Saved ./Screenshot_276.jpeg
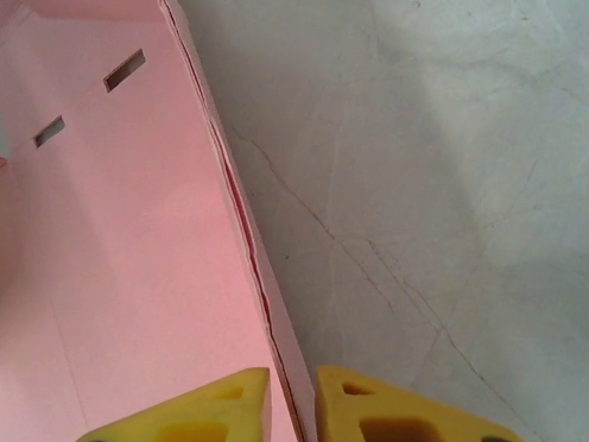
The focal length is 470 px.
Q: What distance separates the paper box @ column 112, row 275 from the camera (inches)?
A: 6.4 inches
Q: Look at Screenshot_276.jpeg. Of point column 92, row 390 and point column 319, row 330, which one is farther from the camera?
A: point column 92, row 390
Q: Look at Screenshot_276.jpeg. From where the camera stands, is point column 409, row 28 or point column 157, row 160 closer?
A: point column 409, row 28
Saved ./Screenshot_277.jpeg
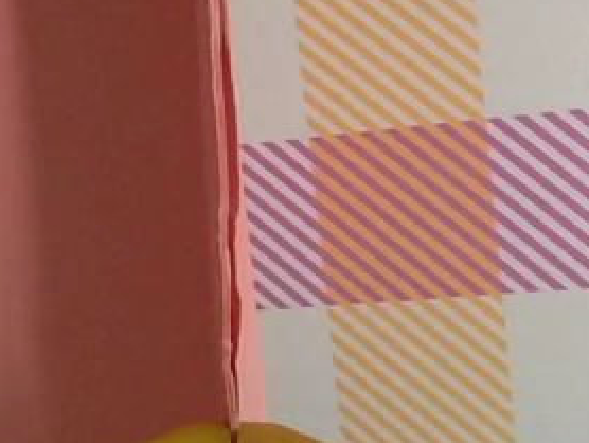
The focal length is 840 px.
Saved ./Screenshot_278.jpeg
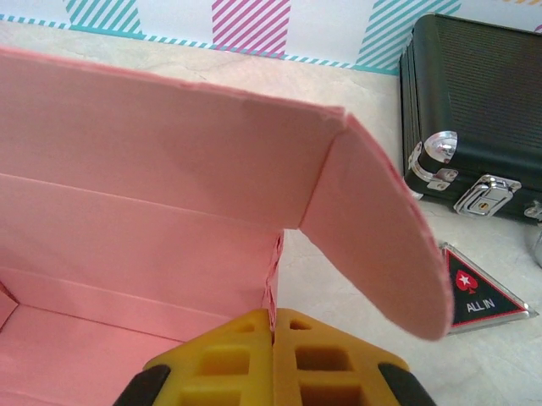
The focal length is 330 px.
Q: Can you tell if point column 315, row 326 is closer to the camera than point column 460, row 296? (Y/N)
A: Y
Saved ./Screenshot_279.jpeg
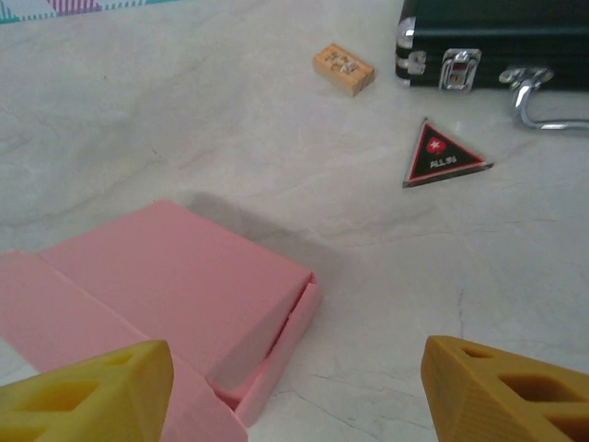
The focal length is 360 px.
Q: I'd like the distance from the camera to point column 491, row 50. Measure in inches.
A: 10.7 inches
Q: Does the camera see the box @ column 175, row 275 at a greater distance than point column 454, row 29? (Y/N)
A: N
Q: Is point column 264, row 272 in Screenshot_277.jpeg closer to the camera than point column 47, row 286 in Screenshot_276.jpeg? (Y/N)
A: N
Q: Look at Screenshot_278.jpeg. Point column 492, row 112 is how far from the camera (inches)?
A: 9.4 inches
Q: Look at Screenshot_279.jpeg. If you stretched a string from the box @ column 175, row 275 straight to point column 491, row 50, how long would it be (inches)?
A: 11.0 inches
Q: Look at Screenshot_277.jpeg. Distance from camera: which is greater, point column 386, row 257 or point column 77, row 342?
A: point column 386, row 257
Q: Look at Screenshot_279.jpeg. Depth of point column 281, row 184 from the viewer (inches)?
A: 12.8 inches
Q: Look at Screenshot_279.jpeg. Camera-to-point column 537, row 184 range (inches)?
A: 10.6 inches
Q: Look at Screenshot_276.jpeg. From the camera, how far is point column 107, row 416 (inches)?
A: 6.6 inches
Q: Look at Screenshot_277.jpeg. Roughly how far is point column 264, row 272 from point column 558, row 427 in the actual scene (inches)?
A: 6.5 inches
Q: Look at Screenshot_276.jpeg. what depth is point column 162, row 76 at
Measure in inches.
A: 5.9 inches
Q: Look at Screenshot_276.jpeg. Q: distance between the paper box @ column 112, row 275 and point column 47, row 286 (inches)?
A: 1.4 inches
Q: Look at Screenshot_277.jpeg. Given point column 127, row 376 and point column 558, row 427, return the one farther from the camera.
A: point column 558, row 427
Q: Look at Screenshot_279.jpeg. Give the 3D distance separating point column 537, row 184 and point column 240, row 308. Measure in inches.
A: 9.4 inches
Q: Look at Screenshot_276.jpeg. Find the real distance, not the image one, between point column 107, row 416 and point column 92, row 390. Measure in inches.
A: 0.4 inches
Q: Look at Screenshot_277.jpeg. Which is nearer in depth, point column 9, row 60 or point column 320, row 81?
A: point column 9, row 60
